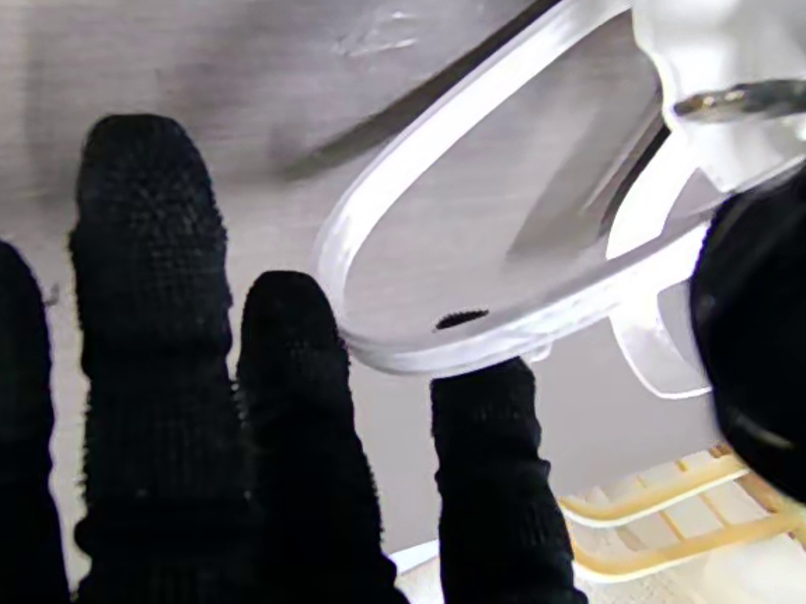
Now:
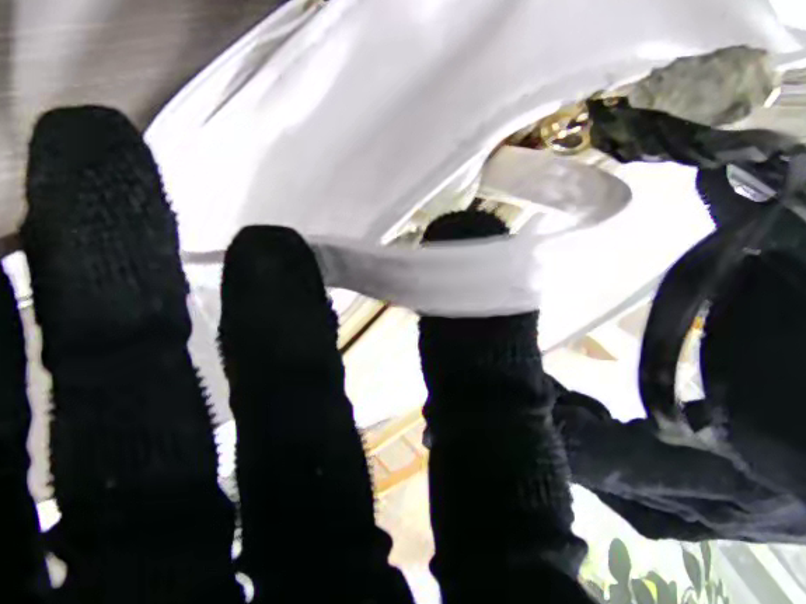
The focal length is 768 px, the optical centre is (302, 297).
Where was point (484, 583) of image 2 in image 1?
on the gripper
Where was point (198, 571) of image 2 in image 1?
on the gripper
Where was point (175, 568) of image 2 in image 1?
on the gripper
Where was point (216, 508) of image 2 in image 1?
on the gripper
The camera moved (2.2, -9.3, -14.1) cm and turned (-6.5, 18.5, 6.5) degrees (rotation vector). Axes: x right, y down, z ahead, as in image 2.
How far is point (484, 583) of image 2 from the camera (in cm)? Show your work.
Match in image 1: it moves with the camera, so can't triangulate
Depth ~ 10.9 cm
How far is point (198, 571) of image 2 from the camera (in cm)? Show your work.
Match in image 1: it moves with the camera, so can't triangulate
Depth ~ 7.7 cm
